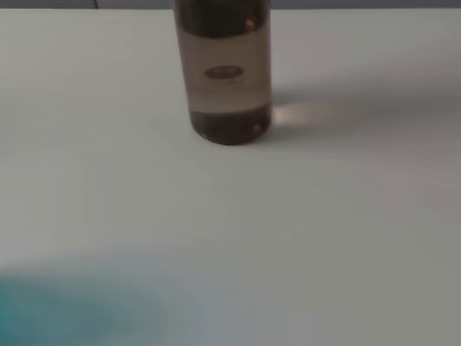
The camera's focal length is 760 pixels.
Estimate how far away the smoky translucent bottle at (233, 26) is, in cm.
50.7
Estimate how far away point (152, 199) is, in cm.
51.9
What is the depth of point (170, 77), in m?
0.610
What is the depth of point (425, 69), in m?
0.604
